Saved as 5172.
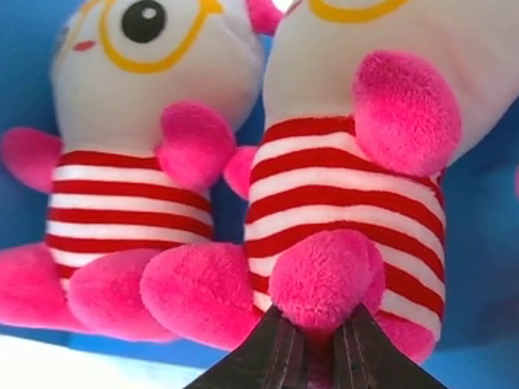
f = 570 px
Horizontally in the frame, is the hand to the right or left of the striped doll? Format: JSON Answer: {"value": "left"}
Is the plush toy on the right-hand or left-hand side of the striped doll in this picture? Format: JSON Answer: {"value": "left"}
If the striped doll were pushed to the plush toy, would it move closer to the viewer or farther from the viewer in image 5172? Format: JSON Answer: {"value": "farther"}
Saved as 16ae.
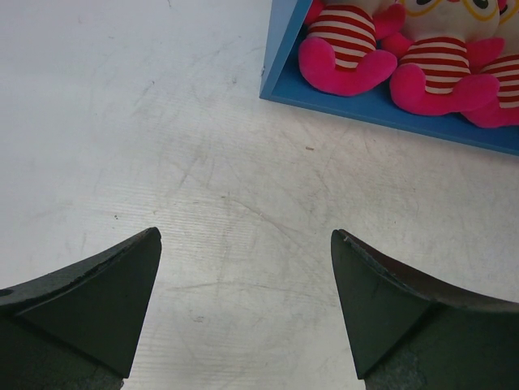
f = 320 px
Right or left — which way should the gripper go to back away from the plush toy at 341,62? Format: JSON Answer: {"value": "left"}
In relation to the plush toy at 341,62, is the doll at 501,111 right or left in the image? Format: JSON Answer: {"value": "right"}
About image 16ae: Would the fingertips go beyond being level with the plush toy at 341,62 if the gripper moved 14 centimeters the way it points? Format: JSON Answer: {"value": false}
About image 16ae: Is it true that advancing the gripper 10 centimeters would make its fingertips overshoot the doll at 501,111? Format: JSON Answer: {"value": false}
